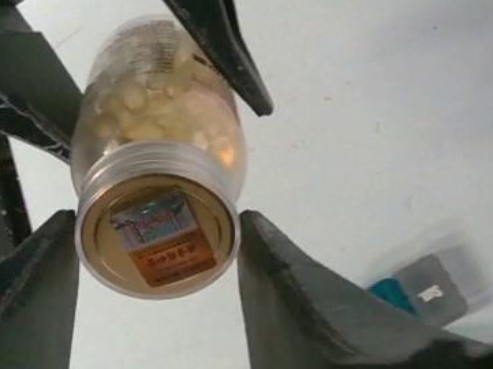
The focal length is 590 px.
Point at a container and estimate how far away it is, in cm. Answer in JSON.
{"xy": [159, 140], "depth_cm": 13.9}
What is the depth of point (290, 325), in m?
0.09
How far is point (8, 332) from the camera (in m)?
0.08
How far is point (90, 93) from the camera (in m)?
0.18
